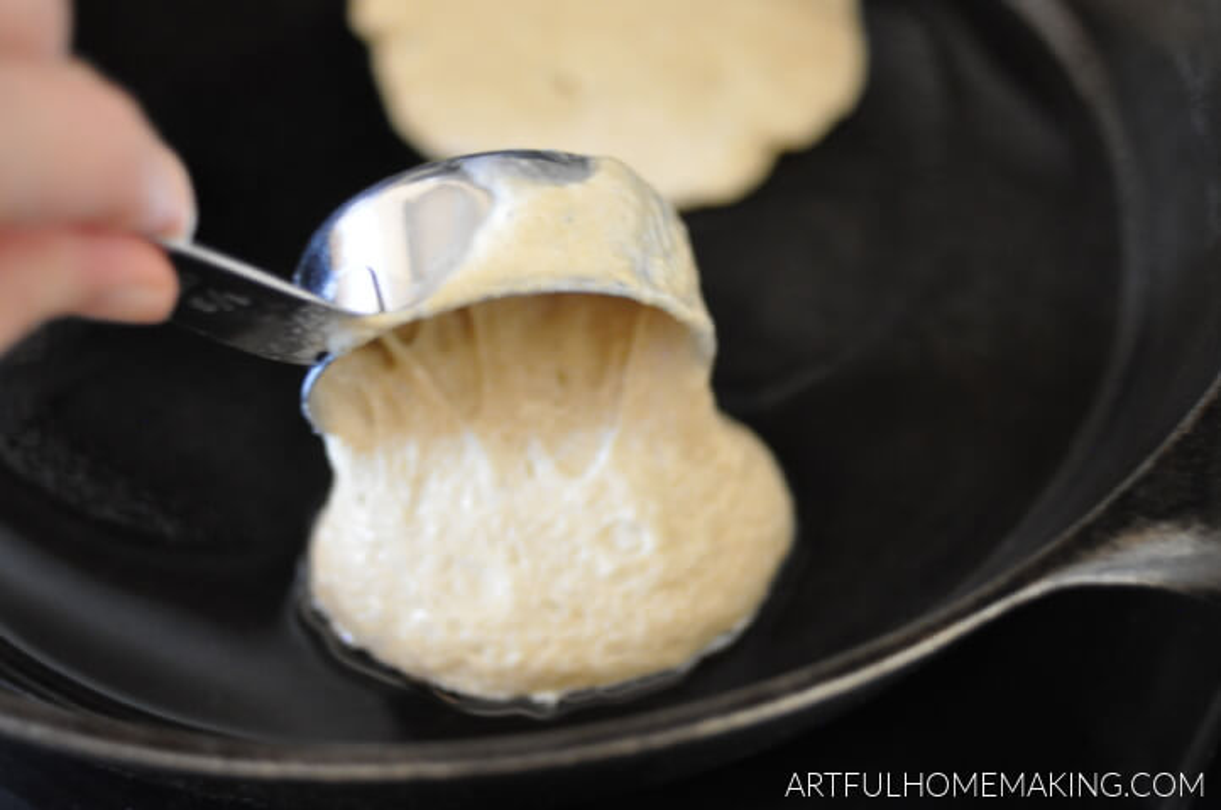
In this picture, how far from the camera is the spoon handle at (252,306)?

Approx. 28 cm

